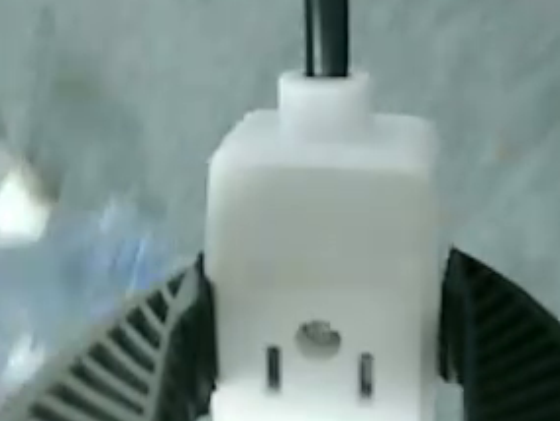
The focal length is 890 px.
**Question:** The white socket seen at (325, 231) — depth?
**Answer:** 11.8 centimeters

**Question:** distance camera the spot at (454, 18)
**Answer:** 34.4 centimeters

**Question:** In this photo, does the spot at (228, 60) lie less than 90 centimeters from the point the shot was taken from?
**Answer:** yes

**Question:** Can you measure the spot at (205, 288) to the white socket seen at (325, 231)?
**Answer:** 1.9 centimeters

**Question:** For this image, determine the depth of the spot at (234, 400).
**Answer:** 13.0 centimeters

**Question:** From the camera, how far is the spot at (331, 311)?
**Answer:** 12.2 centimeters

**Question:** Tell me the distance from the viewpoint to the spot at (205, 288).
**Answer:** 12.3 centimeters

